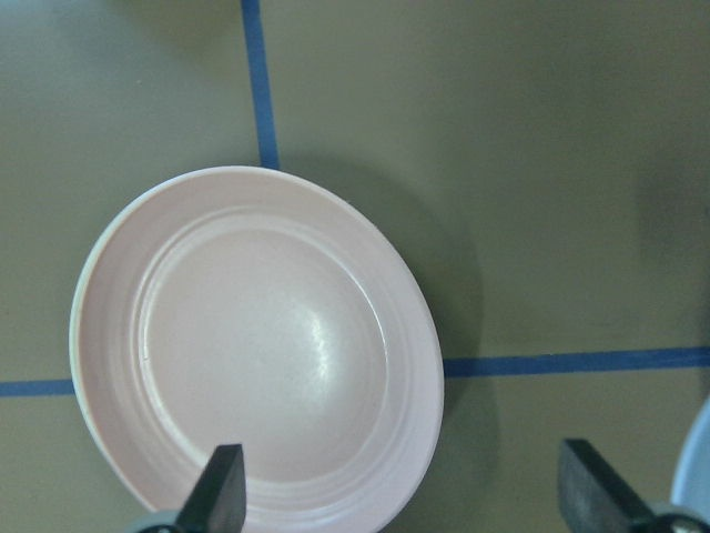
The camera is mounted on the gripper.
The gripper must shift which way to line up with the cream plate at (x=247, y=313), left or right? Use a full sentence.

Relative to the gripper, the cream plate at (x=247, y=313) is on the left.

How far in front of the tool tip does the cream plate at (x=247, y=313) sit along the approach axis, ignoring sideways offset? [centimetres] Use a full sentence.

The remaining forward travel before the fingers are even with the cream plate at (x=247, y=313) is 12.3 centimetres.

